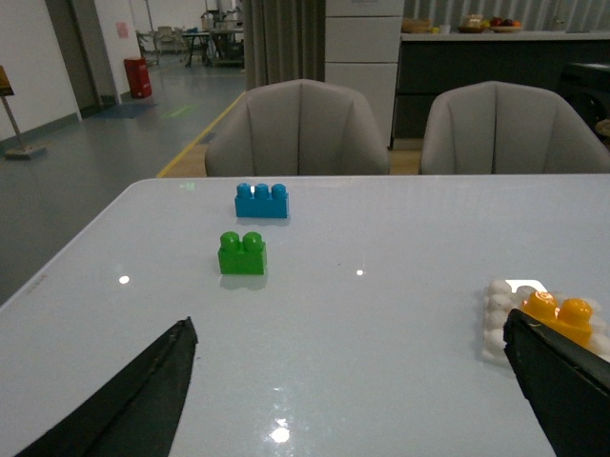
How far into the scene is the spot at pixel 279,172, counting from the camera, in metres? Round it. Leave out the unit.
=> 1.08
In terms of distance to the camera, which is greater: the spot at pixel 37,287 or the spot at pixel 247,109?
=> spot at pixel 247,109
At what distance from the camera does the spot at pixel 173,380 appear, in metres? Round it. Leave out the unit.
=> 0.08
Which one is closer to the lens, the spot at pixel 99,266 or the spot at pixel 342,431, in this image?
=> spot at pixel 342,431
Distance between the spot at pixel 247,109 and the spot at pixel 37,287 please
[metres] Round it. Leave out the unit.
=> 0.68
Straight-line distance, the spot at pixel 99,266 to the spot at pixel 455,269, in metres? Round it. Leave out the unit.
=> 0.54
